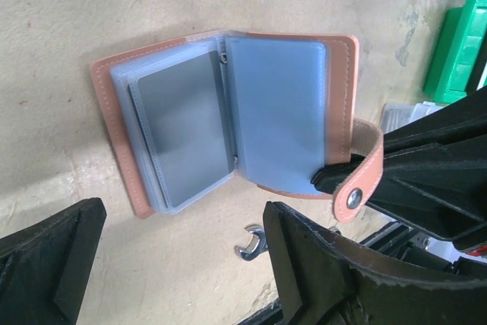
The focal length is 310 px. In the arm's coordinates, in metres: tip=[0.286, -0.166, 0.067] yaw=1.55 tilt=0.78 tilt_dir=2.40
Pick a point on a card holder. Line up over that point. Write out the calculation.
Card holder: pixel (227, 102)
Going straight down, the gripper lands at: (145, 178)
Error right in the image: about 0.056 m
Error up in the image: about 0.041 m
Image right, in the arm's axes = (cos(yaw), sin(yaw)) = (cos(1.55), sin(1.55)) = (0.021, 1.000)
Image up, in the arm's axes = (-sin(yaw), cos(yaw)) = (-1.000, 0.021)
Move = error right * image right + error up * image up = 0.056 * (0.021, 1.000) + 0.041 * (-1.000, 0.021) = (-0.040, 0.057) m
Goal = tip + move = (0.286, -0.166) + (-0.040, 0.057) = (0.246, -0.109) m
Length of the move = sqrt((-0.040)^2 + 0.057^2) = 0.070 m
Lined up already (within 0.02 m)? 0.070 >= 0.02, so no
